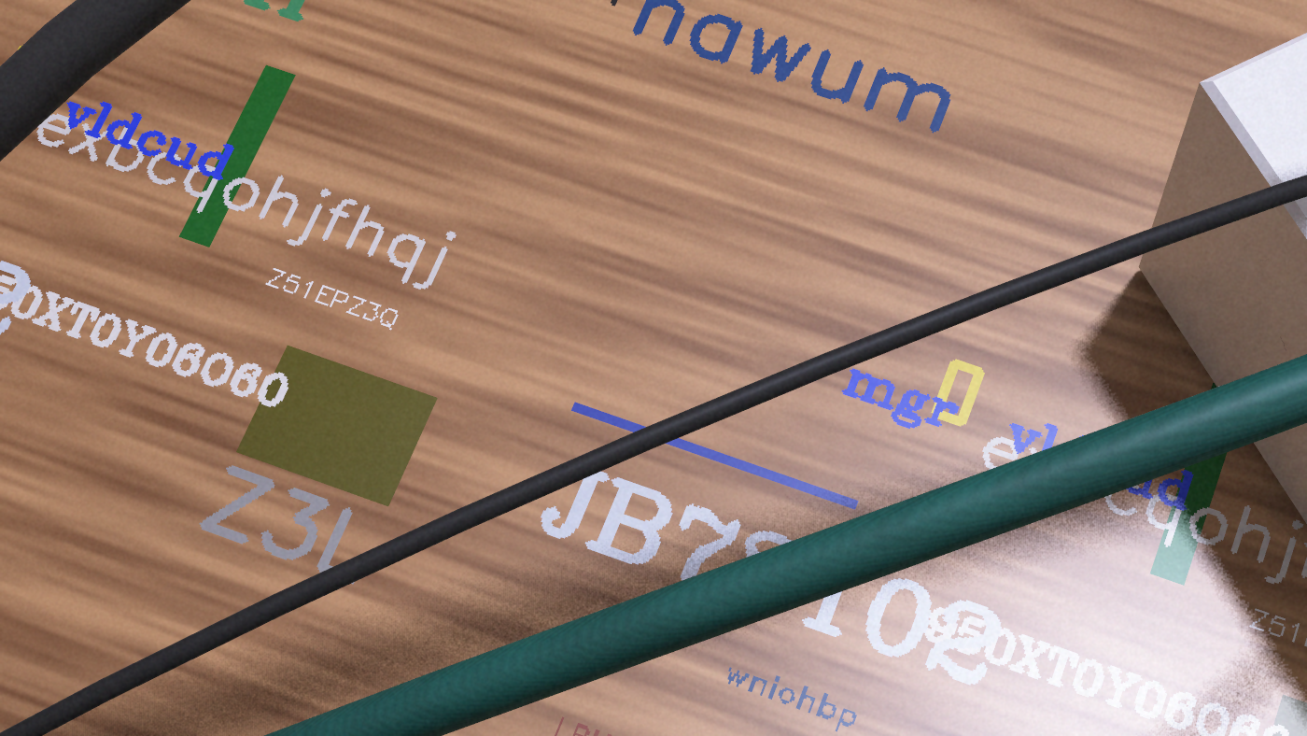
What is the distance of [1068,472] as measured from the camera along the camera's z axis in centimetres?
46.5

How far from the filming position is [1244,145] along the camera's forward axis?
67.0 cm

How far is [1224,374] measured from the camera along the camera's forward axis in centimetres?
74.0

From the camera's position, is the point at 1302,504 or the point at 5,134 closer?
the point at 5,134

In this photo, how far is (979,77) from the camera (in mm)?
790

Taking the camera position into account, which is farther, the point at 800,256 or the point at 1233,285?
the point at 800,256

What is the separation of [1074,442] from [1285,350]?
24.5 centimetres

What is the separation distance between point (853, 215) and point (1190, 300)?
0.302 feet

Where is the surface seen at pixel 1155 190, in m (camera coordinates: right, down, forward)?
(0.133, -0.047, 0.775)

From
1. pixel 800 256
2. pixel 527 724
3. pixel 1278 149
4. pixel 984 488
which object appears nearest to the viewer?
pixel 984 488

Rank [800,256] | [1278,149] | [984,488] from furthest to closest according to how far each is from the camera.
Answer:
[800,256]
[1278,149]
[984,488]

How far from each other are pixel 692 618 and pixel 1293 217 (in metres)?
0.249

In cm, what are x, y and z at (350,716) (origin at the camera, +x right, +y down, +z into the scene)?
(-5.0, 5.8, 48.2)

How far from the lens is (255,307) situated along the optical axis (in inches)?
29.94

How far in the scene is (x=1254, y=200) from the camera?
515 mm

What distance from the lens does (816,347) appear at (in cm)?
75.6

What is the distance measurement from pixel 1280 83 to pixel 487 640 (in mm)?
233

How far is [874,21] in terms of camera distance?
0.797 meters

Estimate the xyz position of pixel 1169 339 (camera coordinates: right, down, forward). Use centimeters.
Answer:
(13.4, -0.7, 75.6)

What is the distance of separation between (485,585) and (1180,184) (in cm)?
19.8

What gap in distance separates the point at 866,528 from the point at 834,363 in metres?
0.034

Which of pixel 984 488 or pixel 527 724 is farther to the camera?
pixel 527 724

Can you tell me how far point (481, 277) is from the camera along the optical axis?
2.507 ft
